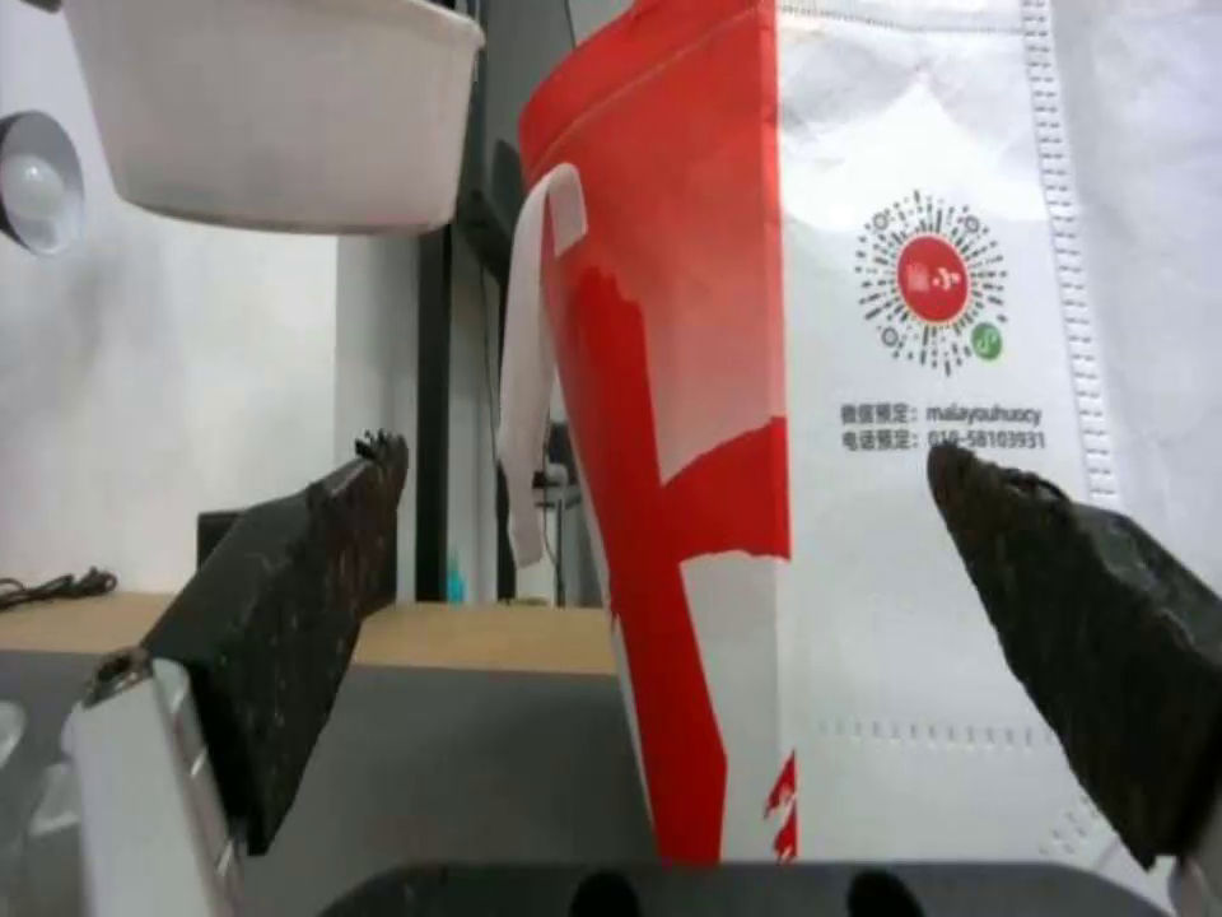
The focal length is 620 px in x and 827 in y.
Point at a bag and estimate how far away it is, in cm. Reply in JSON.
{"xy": [800, 271], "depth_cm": 19.9}
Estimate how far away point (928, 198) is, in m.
0.201
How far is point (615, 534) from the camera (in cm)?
24.6
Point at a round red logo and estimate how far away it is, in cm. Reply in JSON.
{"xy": [931, 269], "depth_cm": 19.6}
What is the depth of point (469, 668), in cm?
58.6
